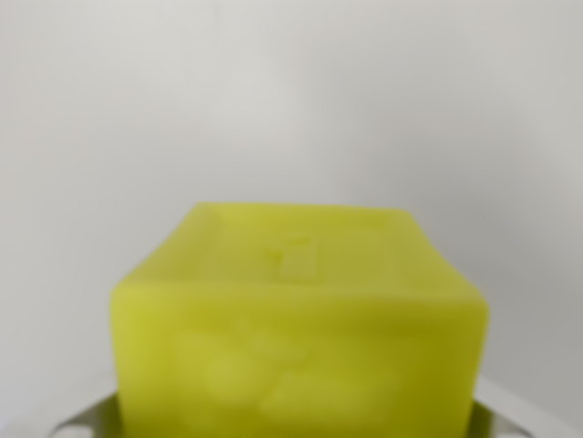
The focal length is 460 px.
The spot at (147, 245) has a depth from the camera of 34.0 centimeters.
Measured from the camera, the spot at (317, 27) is 29.9 centimeters away.
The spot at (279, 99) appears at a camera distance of 31.1 centimeters.
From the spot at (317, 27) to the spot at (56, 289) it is 26.6 centimeters.
